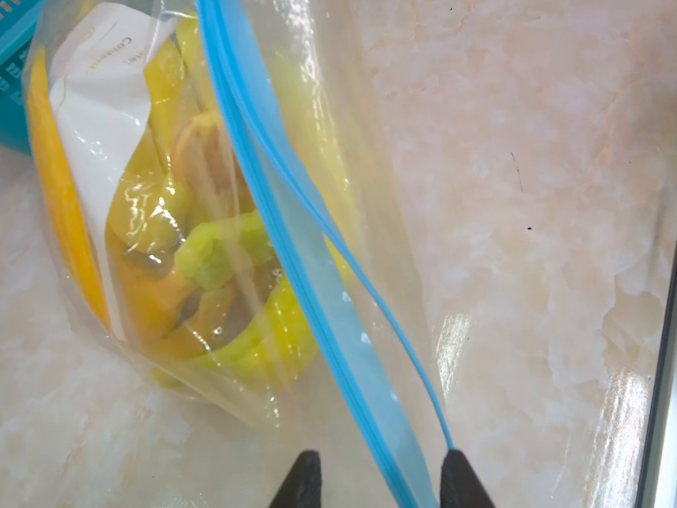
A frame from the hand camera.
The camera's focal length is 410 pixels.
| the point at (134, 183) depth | 17.5 cm |
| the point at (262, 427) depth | 24.6 cm |
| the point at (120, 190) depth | 17.4 cm |
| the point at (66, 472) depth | 26.8 cm |
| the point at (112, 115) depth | 17.8 cm |
